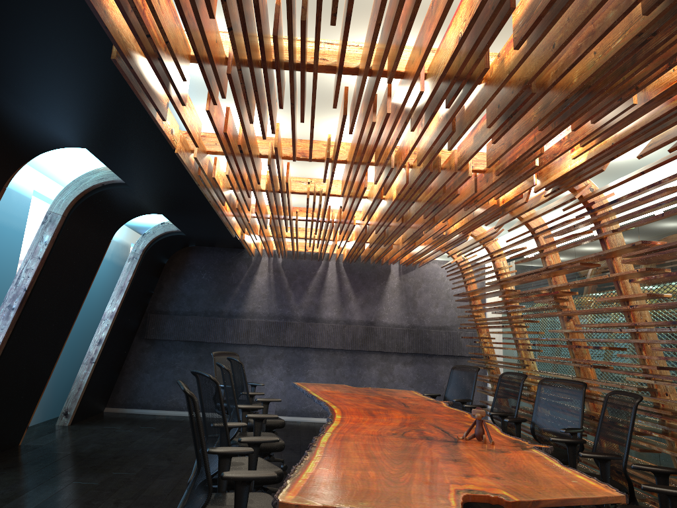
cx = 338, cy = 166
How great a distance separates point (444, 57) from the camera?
3071 millimetres

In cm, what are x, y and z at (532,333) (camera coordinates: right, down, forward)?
(236, 202, 705)

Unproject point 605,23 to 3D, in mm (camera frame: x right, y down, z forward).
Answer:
(1212, -652, 2635)

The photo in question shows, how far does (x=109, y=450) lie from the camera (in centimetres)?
728

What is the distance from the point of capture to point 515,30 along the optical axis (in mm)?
2811

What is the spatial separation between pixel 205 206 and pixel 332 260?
4.46 meters

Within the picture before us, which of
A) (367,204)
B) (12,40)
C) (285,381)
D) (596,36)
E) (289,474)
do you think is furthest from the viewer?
(285,381)

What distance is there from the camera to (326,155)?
470 cm

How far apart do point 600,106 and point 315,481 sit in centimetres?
263

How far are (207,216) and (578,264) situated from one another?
15.9 ft

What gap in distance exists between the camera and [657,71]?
9.93 ft

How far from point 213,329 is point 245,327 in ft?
1.94

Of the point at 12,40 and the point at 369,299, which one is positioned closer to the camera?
the point at 12,40

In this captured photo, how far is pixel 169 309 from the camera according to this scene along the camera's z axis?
1095cm

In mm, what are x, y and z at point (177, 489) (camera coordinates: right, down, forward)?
(-1579, 3164, 5685)

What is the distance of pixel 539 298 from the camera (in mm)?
6780

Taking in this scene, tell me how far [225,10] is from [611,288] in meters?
6.51

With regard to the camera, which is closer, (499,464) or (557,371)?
(499,464)

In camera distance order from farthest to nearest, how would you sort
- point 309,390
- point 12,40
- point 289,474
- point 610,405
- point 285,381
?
point 285,381
point 309,390
point 610,405
point 12,40
point 289,474

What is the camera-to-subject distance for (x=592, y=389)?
568 centimetres

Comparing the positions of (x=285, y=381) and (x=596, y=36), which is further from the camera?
(x=285, y=381)

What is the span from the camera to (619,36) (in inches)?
109

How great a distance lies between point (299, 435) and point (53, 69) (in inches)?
290
